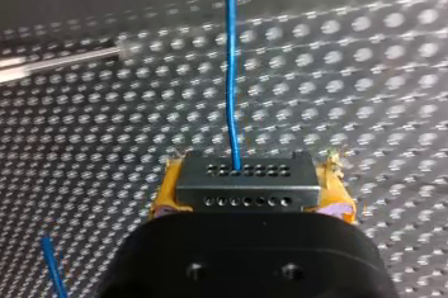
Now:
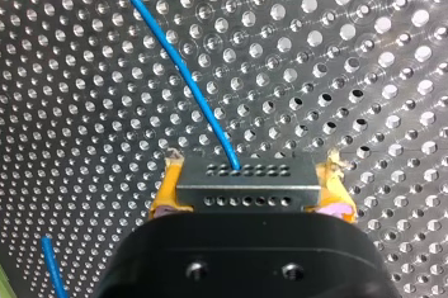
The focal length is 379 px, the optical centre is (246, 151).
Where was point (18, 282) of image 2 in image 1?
out of view
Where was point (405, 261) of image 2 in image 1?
out of view
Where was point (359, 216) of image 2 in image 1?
out of view
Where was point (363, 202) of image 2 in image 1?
out of view
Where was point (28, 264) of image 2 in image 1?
out of view
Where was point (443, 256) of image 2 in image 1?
out of view
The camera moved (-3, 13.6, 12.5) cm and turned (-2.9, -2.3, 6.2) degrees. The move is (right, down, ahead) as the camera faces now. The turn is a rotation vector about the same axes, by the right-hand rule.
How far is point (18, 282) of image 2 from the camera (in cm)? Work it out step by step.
Same point in image 1: out of view, so can't triangulate
Depth ≈ 52.5 cm
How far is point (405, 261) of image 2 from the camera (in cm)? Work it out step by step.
Same point in image 1: out of view, so can't triangulate
Depth ≈ 29.0 cm
